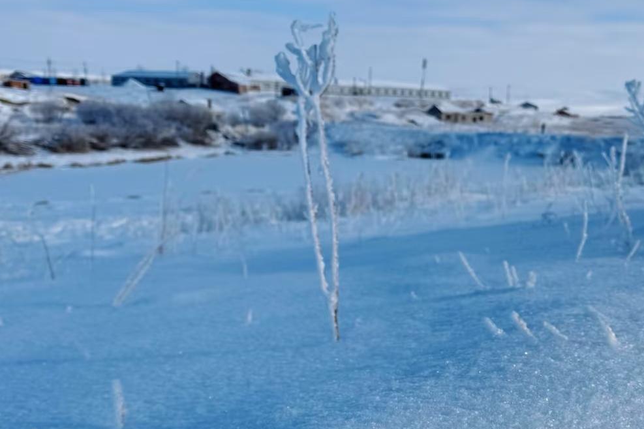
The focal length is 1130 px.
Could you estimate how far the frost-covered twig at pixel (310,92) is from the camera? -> Looks like 134 centimetres.
